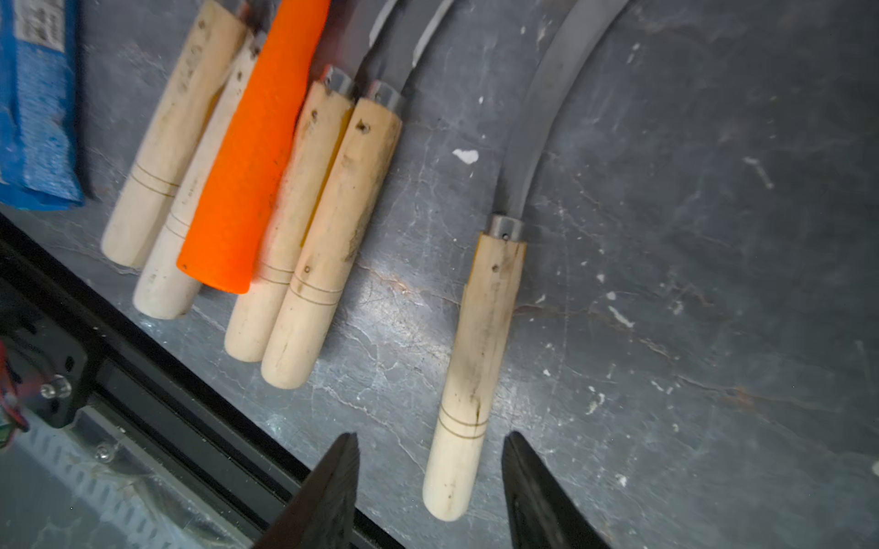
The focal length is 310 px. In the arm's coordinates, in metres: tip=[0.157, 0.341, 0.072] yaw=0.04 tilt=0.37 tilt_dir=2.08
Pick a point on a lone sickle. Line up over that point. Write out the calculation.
Lone sickle: pixel (480, 333)
Going straight down, the gripper lands at: (450, 383)
Error right in the picture ≈ 0.013 m
Error up in the picture ≈ 0.023 m
Picture right, in the arm's axes = (cos(yaw), sin(yaw)) = (cos(0.04), sin(0.04)) = (0.999, 0.040)
Picture up, in the arm's axes = (-sin(yaw), cos(yaw)) = (-0.040, 0.999)
Move = error right × picture right + error up × picture up = 0.013 × (0.999, 0.040) + 0.023 × (-0.040, 0.999) = (0.012, 0.023) m
Goal = tip + move = (0.157, 0.341) + (0.012, 0.023) = (0.169, 0.364) m
Length of the move = √(0.012² + 0.023²) = 0.026 m
Lined up before the move (within 0.02 m)? 0.026 ≥ 0.02, so no
